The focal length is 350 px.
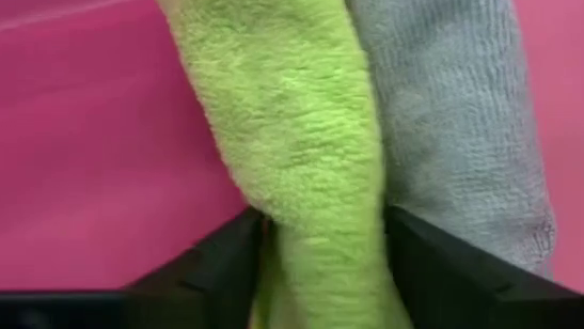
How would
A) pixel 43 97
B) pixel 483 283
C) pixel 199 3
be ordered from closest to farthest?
pixel 483 283 → pixel 199 3 → pixel 43 97

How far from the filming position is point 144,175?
0.13 m

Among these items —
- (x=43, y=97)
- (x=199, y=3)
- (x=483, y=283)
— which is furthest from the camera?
(x=43, y=97)

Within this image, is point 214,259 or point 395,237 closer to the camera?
point 214,259

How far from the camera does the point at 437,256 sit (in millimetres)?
74

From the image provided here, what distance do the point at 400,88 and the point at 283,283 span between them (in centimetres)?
6.8

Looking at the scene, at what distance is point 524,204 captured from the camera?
9.8 cm

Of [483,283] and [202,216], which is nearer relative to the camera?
[483,283]

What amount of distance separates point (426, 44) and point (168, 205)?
0.10 meters

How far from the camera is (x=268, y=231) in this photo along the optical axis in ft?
0.32

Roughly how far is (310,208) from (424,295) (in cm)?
3.4

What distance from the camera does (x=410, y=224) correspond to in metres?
0.09

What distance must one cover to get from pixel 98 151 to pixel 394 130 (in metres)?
0.10

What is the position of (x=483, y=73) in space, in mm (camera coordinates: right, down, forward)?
(56, -27, 101)

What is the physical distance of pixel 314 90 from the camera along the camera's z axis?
0.09 meters

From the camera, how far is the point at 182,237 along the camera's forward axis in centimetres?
12.7

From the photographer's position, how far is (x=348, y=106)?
9.5cm

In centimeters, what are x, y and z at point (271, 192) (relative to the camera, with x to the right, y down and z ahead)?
(-0.5, 0.7, 9.2)

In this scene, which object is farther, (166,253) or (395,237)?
(166,253)

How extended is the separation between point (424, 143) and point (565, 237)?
3.88 inches

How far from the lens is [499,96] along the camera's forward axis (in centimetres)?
10.0

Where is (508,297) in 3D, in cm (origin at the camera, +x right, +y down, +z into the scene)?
(3.5, 2.2, 5.6)

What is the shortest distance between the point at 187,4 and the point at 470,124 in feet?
0.28
